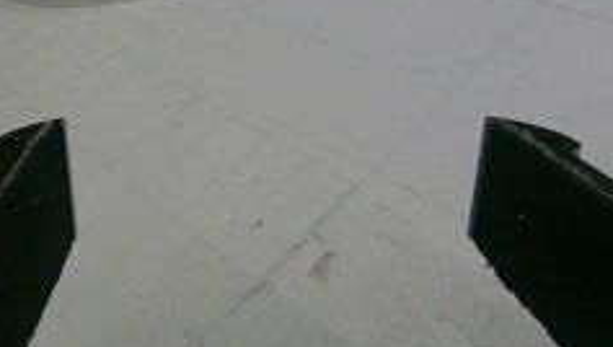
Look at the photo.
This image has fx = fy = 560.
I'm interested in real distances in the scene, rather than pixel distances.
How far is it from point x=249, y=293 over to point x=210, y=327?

1.5 cm.

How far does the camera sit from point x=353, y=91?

22.1 cm.

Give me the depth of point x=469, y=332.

15.5 cm.

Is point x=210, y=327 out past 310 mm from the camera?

No.

